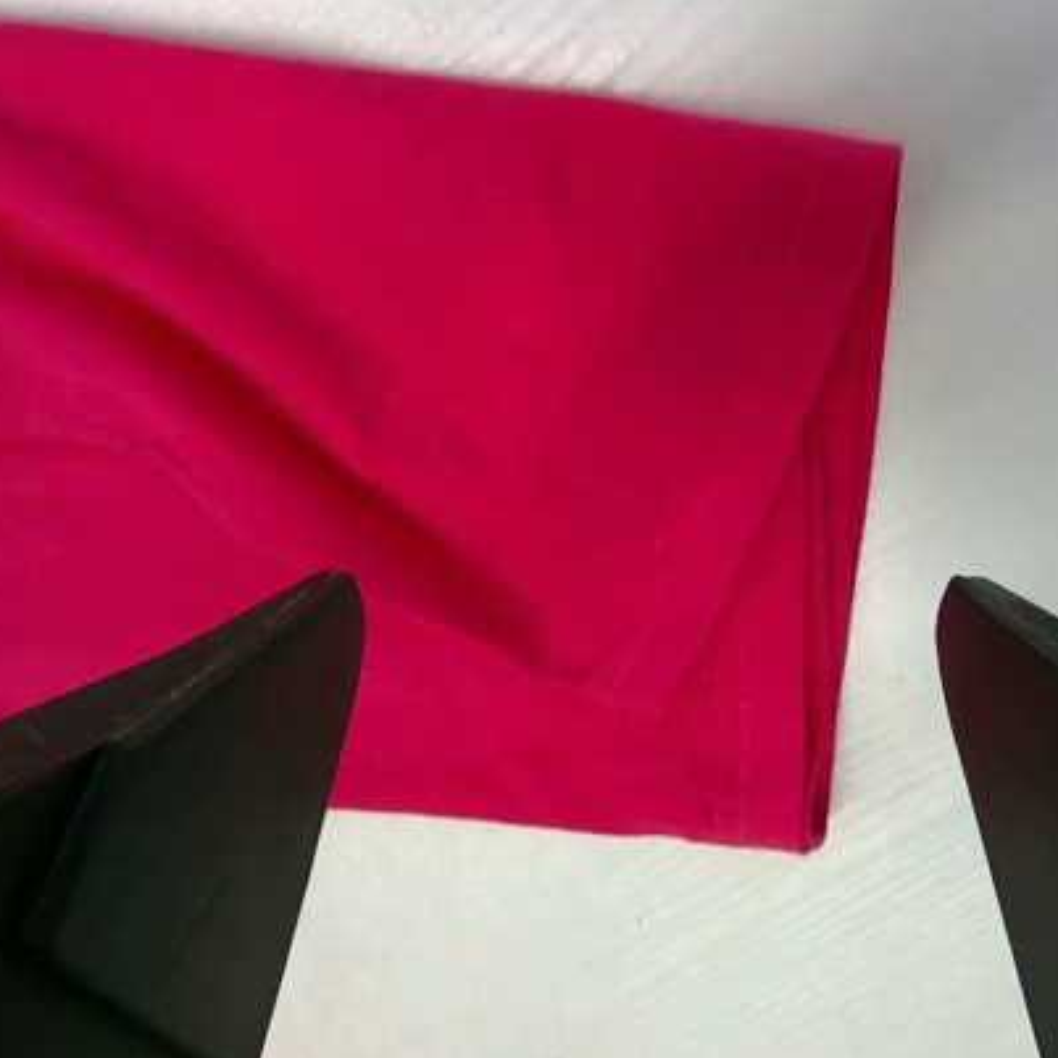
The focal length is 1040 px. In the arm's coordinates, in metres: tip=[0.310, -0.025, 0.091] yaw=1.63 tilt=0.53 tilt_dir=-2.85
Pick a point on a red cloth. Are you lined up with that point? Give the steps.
Red cloth: at (185, 325)
Spot straight below the gripper: (686, 402)
Error right in the picture ~ -0.115 m
Error up in the picture ~ 0.014 m
Picture right, in the arm's axes = (cos(yaw), sin(yaw)) = (cos(1.63), sin(1.63)) = (-0.059, 0.998)
Picture up, in the arm's axes = (-sin(yaw), cos(yaw)) = (-0.998, -0.059)
Move = error right * picture right + error up * picture up = -0.115 * (-0.059, 0.998) + 0.014 * (-0.998, -0.059) = (-0.007, -0.116) m
Target = tip + move = (0.310, -0.025) + (-0.007, -0.116) = (0.303, -0.141) m
Length of the move = sqrt((-0.007)**2 + (-0.116)**2) = 0.116 m
Lined up (within 0.02 m)? 0.116 >= 0.02, so no
